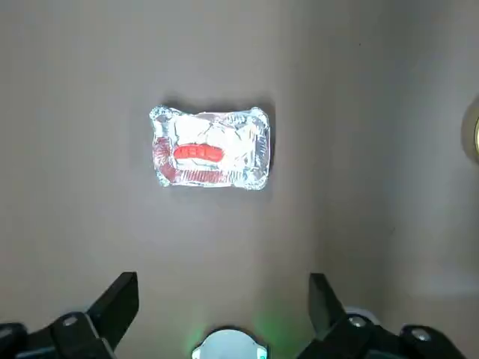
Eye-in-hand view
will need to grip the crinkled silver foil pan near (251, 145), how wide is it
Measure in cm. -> 14.6 centimeters
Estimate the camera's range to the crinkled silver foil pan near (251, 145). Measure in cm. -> 58.3 centimeters
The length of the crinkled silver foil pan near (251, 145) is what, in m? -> 0.227 meters
